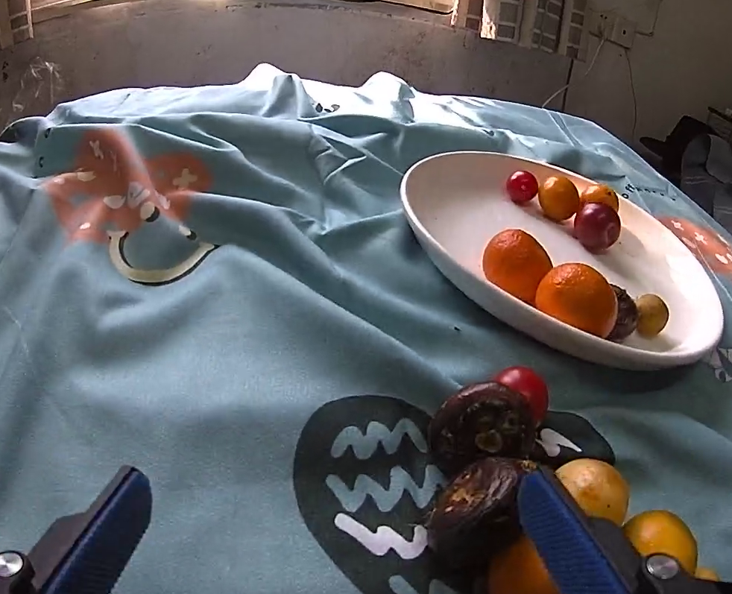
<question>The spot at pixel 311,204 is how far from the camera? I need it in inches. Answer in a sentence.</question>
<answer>The distance from the camera to the spot at pixel 311,204 is 12.9 in.</answer>
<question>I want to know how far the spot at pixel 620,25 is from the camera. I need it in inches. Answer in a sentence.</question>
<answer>The camera sees the spot at pixel 620,25 at a depth of 39.3 in.</answer>
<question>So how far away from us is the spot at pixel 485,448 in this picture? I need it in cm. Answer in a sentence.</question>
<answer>Looking through the camera, the spot at pixel 485,448 is about 16.7 cm away.</answer>
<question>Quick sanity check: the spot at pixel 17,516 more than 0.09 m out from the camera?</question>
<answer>yes</answer>
